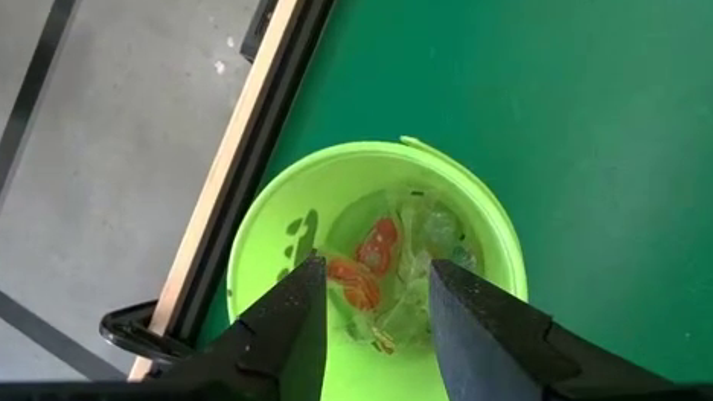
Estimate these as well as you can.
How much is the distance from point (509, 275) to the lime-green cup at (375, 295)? 11.5cm.
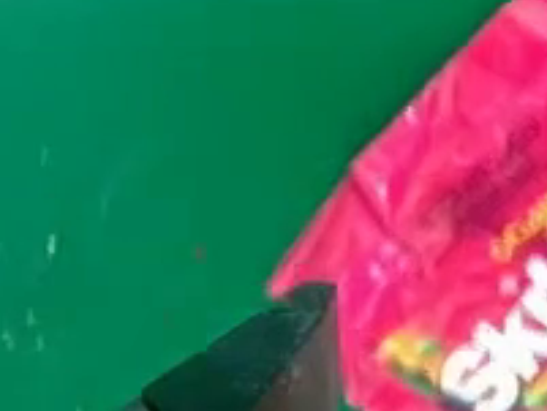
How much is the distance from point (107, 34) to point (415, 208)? 5.5cm.
